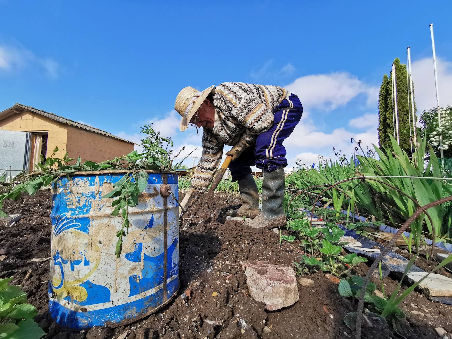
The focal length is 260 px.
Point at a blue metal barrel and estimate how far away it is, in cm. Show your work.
Position in the image: (95, 249)
Edge pixels: (89, 326), (149, 171)
Size in pixels = √((149 - 89)² + (326 - 171)²) = 166 px
Real size ≈ 45.2 cm
Depth = focal length · real size / size in pixels = 260 · 45.2 / 166 = 70.8 cm
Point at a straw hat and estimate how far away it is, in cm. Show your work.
Position in the image: (189, 103)
Edge pixels: (179, 128), (212, 85)
Size in pixels = √((212 - 179)² + (128 - 85)²) = 54 px
Real size ≈ 28.9 cm
Depth = focal length · real size / size in pixels = 260 · 28.9 / 54 = 139.1 cm
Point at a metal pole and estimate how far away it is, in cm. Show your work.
Position in the image: (436, 89)
Edge pixels: (431, 23), (442, 157)
Size in pixels = √((442 - 431)² + (157 - 23)²) = 134 px
Real size ≈ 246.1 cm
Depth = focal length · real size / size in pixels = 260 · 246.1 / 134 = 477.5 cm
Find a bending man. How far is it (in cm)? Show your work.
Position in the image: (247, 139)
Edge pixels: (224, 82), (270, 226)
Size in pixels = √((270 - 224)² + (226 - 82)²) = 151 px
Real size ≈ 77.7 cm
Depth = focal length · real size / size in pixels = 260 · 77.7 / 151 = 133.8 cm
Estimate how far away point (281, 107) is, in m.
1.347
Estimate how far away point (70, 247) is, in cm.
69.8
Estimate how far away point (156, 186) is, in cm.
74.2
